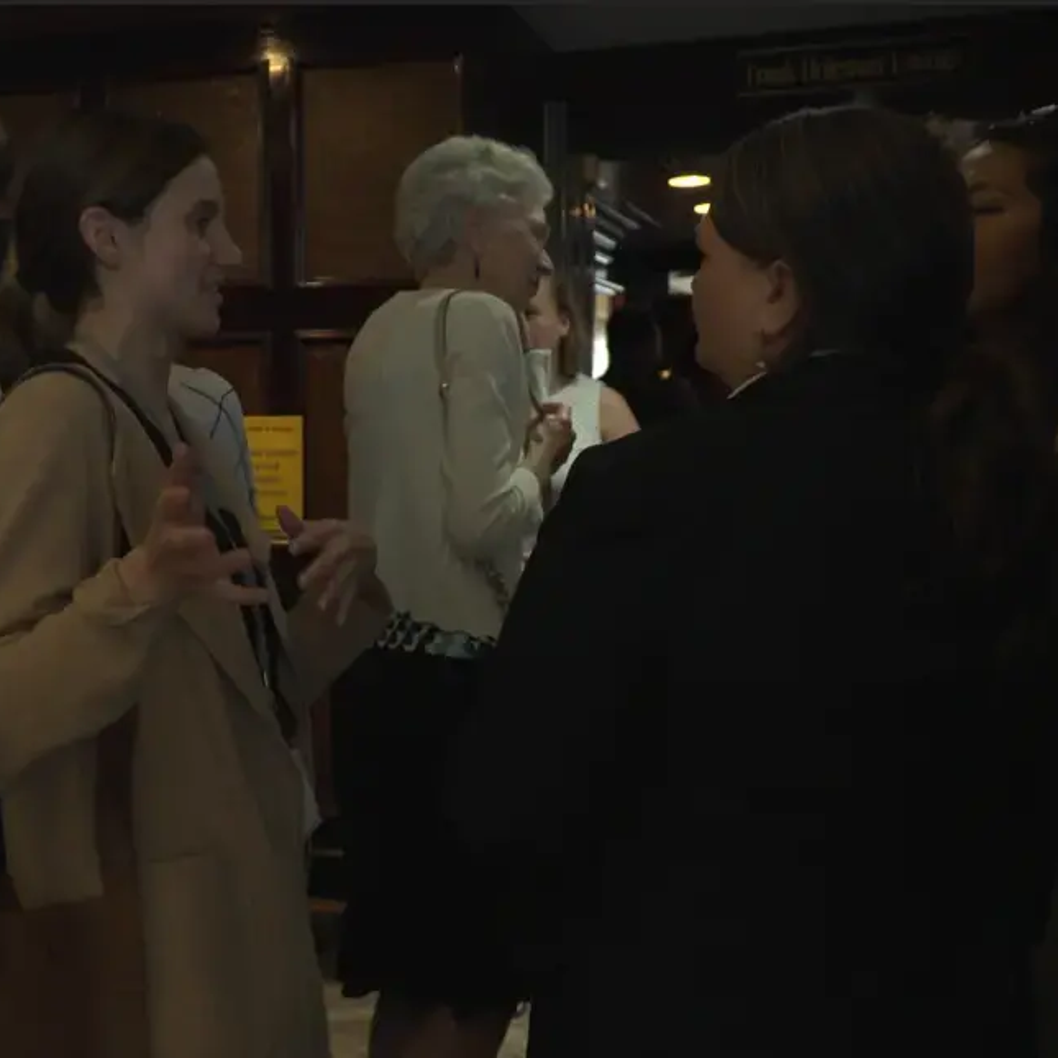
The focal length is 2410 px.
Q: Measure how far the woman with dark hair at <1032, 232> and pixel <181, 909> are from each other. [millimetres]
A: 1492 mm
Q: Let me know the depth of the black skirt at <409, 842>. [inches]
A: 149.2 in
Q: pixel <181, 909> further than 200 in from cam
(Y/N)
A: N
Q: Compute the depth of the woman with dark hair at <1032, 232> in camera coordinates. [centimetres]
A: 325.9 cm
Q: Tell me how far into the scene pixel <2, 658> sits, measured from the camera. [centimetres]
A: 268.0 cm
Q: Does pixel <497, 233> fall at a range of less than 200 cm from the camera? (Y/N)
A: N
